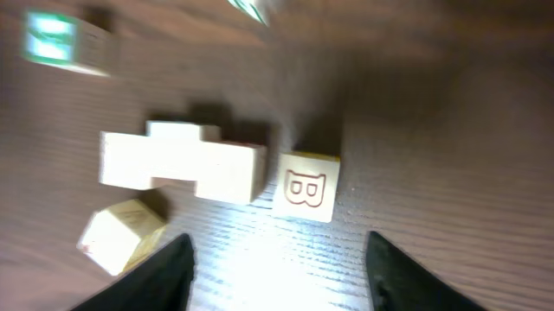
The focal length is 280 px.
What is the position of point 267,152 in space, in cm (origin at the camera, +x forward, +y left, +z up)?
(16.9, 0.4, 0.1)

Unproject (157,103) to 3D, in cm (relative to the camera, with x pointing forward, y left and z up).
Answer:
(18.3, 7.6, 3.4)

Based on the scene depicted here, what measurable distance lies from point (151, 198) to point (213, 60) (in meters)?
0.101

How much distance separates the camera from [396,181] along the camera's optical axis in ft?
0.507

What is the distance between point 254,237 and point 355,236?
0.061m

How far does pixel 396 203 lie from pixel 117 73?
19.5cm

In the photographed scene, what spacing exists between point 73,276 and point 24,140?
0.109 m

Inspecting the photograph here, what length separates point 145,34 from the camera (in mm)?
182

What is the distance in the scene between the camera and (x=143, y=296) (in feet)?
0.199

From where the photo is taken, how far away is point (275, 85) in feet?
0.543

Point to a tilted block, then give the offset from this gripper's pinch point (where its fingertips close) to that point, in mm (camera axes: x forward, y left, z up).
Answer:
[121,235], offset (67, 88, -12)

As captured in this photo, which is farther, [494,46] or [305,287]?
[305,287]

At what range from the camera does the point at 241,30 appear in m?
0.167

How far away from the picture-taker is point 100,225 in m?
0.164

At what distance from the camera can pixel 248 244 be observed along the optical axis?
6.96 inches

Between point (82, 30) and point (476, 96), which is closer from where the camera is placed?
point (476, 96)

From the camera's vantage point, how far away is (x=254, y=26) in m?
0.166

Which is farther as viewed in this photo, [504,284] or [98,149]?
[98,149]
